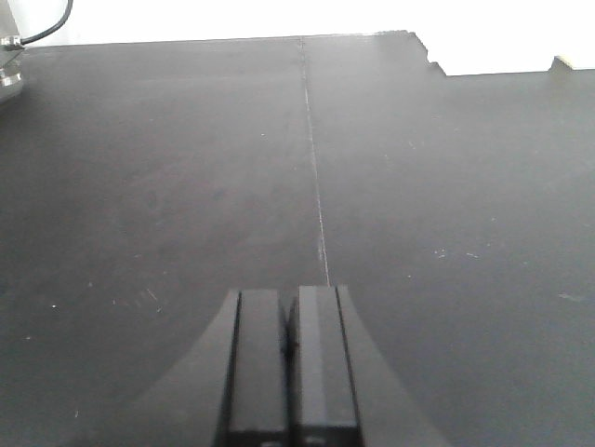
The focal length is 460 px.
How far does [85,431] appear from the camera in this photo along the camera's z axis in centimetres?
23.8

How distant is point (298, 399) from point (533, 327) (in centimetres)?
25.0

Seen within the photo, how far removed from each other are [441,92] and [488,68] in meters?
0.089

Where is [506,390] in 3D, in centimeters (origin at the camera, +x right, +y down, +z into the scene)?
(11.6, 9.9, 24.5)

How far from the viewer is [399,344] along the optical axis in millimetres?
271

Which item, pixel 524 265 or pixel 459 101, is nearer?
pixel 524 265

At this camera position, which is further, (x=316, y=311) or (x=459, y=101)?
(x=459, y=101)

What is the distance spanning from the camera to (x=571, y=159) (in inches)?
16.48

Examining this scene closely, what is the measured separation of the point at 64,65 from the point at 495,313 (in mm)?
662

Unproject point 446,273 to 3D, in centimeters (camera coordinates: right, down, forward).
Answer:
(10.8, 4.7, 31.5)

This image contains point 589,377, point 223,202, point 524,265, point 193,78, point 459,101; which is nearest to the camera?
point 589,377

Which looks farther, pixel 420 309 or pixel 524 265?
pixel 524 265

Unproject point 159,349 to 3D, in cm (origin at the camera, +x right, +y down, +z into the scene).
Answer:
(-7.7, 8.7, 27.6)

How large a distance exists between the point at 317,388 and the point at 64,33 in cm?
82.6

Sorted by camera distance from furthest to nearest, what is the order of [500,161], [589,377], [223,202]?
[500,161]
[223,202]
[589,377]

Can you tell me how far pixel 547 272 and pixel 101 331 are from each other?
29.3 cm

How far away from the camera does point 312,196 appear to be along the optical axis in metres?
0.391

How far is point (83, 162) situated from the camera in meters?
0.455

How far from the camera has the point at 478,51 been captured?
0.567 metres

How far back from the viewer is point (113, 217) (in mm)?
381

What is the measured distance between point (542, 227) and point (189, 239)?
0.267 meters

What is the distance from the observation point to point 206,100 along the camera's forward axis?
1.846ft

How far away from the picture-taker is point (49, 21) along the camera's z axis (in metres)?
0.741
